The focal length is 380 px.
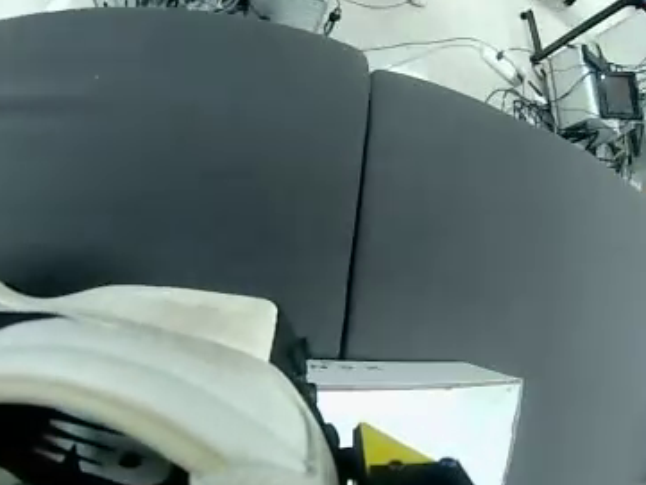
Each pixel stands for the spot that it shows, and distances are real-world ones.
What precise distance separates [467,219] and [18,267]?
0.516 meters

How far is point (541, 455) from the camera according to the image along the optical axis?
42.9 centimetres

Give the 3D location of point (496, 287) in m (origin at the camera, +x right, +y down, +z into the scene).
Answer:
(0.217, 0.051, 0.434)

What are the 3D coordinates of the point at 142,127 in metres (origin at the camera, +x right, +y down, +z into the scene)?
(-0.189, -0.126, 0.354)

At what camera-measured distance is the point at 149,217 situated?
0.347 metres

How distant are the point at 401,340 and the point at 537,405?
9.91 inches

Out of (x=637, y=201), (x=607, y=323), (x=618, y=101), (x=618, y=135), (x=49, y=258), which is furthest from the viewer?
(x=618, y=135)

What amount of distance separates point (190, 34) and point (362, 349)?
0.413 meters

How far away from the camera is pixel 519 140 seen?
477mm

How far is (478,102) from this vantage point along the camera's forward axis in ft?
1.530

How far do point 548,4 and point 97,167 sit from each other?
2650 millimetres

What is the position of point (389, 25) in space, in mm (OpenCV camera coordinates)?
(270, -909, 1367)

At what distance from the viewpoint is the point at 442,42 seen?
1429 mm

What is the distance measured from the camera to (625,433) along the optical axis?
491mm

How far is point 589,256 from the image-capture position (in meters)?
0.491

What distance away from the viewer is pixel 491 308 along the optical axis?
1.405 feet

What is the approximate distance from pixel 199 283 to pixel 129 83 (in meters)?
0.242

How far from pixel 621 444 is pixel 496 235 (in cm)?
54.5

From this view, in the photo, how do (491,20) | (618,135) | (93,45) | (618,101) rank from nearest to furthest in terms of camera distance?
(93,45), (618,101), (618,135), (491,20)

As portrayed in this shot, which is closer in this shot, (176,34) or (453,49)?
(176,34)

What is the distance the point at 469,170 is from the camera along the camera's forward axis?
44.5 centimetres

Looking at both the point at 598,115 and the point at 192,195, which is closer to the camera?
the point at 192,195
